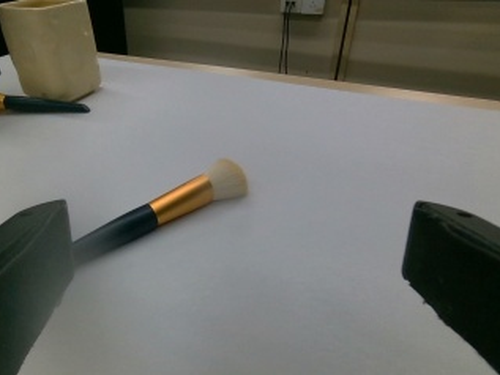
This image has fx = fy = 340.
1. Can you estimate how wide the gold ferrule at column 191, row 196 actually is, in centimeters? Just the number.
1.8
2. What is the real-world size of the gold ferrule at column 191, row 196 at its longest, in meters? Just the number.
0.044
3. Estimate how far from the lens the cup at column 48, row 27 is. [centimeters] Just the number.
36.8
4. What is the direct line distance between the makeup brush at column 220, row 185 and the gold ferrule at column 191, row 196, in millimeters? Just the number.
23
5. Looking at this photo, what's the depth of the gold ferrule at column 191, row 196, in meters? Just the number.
0.237
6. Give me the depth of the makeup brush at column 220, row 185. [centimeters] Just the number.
24.6
